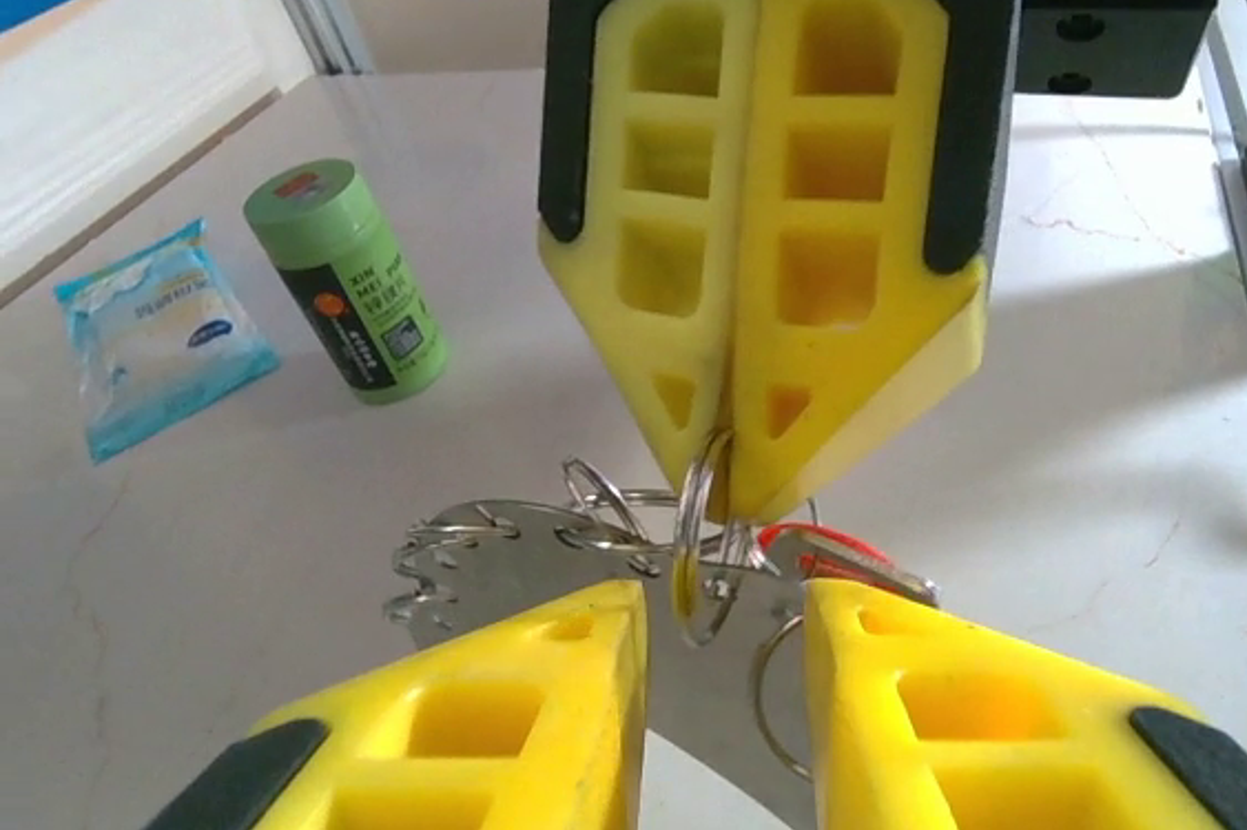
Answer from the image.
the small green cylinder camera range (centimeters): 37
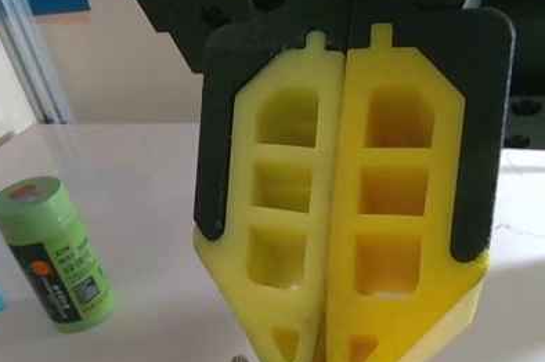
the small green upright cylinder camera range (centimeters): 36
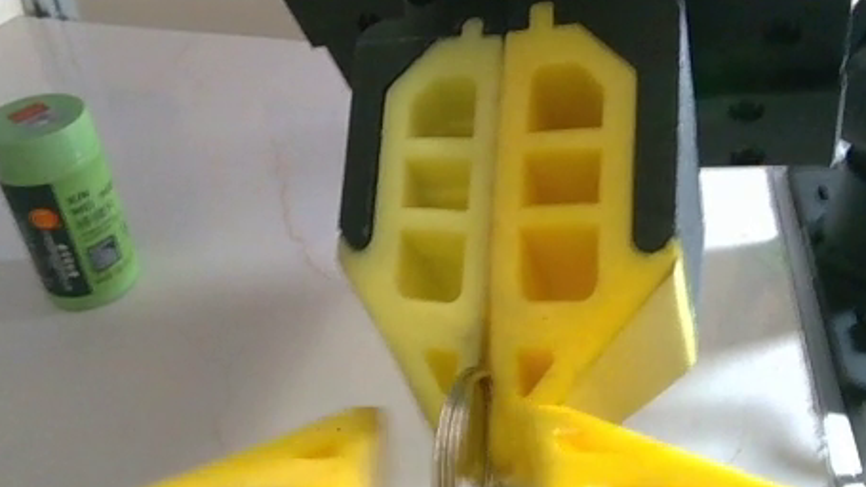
the small green cylinder camera range (centimeters): 36
